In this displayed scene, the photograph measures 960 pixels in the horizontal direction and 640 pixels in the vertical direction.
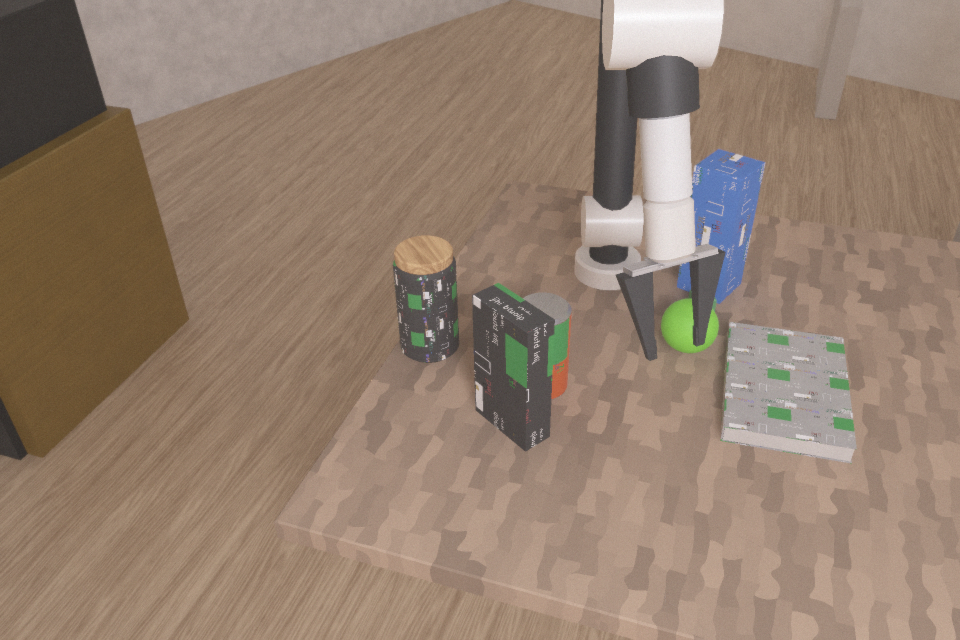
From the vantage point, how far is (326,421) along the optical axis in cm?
215.9

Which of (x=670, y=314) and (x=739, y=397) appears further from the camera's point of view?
(x=670, y=314)

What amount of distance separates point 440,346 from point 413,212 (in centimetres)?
206.4

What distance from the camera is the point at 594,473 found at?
0.91m

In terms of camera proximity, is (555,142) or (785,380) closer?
(785,380)

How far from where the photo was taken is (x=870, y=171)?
128.64 inches

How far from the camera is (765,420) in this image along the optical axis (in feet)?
3.10

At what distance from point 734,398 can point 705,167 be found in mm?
314

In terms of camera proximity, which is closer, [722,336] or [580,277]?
[722,336]

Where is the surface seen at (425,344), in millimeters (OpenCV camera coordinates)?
(-69, 31, 1051)

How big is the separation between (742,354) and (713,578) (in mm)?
336

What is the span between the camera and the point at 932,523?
849 mm

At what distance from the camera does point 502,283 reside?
48.22 inches

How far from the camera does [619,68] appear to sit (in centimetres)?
64.8

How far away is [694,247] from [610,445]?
32.0cm

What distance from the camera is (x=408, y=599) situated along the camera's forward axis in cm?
171.8

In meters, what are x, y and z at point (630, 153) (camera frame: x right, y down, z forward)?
(0.205, -0.227, 1.124)
